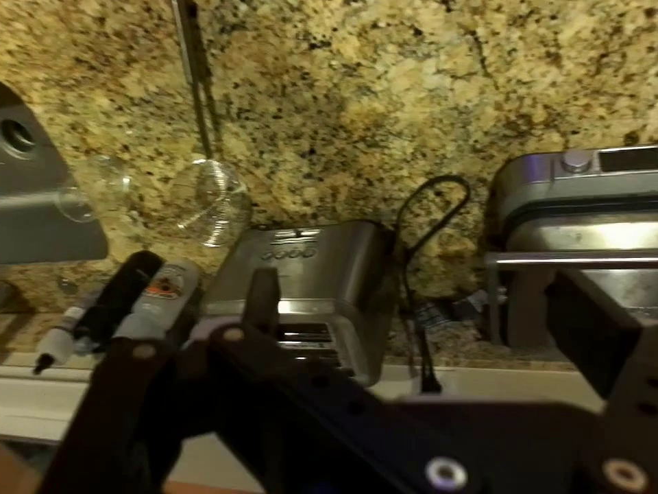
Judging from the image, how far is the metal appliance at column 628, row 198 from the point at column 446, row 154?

Estimated: 22.8 cm.

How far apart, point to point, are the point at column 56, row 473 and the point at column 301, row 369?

About 4.3 cm, straight-line.

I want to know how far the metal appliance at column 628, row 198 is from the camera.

Maybe 59.3 cm.

